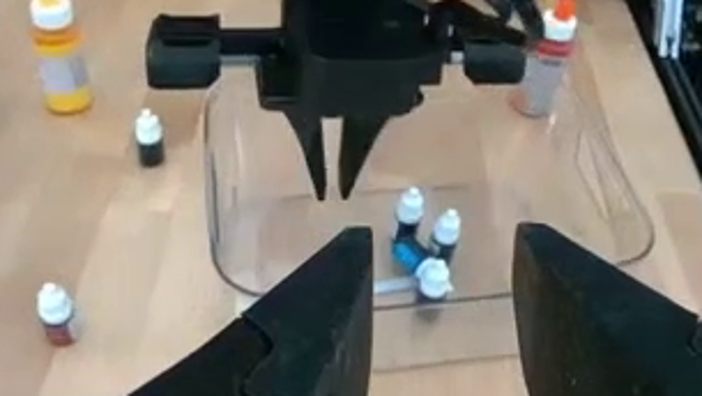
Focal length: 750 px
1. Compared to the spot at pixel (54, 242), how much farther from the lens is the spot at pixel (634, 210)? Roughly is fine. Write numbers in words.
eighty-two millimetres
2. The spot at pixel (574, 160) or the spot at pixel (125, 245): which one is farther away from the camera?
the spot at pixel (574, 160)
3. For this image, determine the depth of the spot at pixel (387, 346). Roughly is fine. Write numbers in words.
four hundred ninety millimetres
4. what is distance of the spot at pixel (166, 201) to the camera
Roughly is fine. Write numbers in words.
five hundred fifty millimetres
